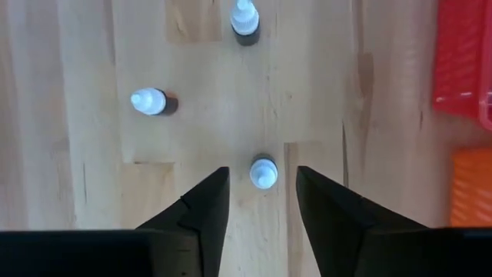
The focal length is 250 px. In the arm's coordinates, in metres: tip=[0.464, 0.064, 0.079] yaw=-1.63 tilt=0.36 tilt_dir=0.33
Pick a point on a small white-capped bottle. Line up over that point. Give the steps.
Small white-capped bottle: pixel (264, 172)
Spot straight below the gripper: (273, 166)
Error right in the image ≈ -0.006 m
Error up in the image ≈ -0.003 m
Image right, in the arm's axes = (cos(yaw), sin(yaw)) = (cos(-1.63), sin(-1.63)) = (-0.059, -0.998)
Image up, in the arm's axes = (-sin(yaw), cos(yaw)) = (0.998, -0.059)
Move = error right × image right + error up × image up = -0.006 × (-0.059, -0.998) + (-0.003) × (0.998, -0.059) = (-0.003, 0.006) m
Goal = tip + move = (0.464, 0.064) + (-0.003, 0.006) = (0.461, 0.070) m
Length of the move = √((-0.003)² + 0.006²) = 0.007 m
Already lined up (within 0.02 m)? 0.007 < 0.02, so yes
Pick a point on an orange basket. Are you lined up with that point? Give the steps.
Orange basket: pixel (472, 174)
Spot straight below the gripper: (273, 166)
Error right in the image ≈ 0.125 m
Error up in the image ≈ -0.006 m
Image right, in the arm's axes = (cos(yaw), sin(yaw)) = (cos(-1.63), sin(-1.63)) = (-0.059, -0.998)
Image up, in the arm's axes = (-sin(yaw), cos(yaw)) = (0.998, -0.059)
Move = error right × image right + error up × image up = 0.125 × (-0.059, -0.998) + (-0.006) × (0.998, -0.059) = (-0.013, -0.124) m
Goal = tip + move = (0.464, 0.064) + (-0.013, -0.124) = (0.451, -0.060) m
Length of the move = √((-0.013)² + (-0.124)²) = 0.125 m
Lined up (within 0.02 m)? 0.125 ≥ 0.02, so no
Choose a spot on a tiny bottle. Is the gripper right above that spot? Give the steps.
Tiny bottle: pixel (244, 16)
Spot straight below the gripper: (273, 166)
Error right in the image ≈ -0.017 m
Error up in the image ≈ 0.090 m
Image right, in the arm's axes = (cos(yaw), sin(yaw)) = (cos(-1.63), sin(-1.63)) = (-0.059, -0.998)
Image up, in the arm's axes = (-sin(yaw), cos(yaw)) = (0.998, -0.059)
Move = error right × image right + error up × image up = -0.017 × (-0.059, -0.998) + 0.090 × (0.998, -0.059) = (0.091, 0.012) m
Goal = tip + move = (0.464, 0.064) + (0.091, 0.012) = (0.555, 0.076) m
Length of the move = √(0.091² + 0.012²) = 0.092 m
Lined up (within 0.02 m)? 0.092 ≥ 0.02, so no
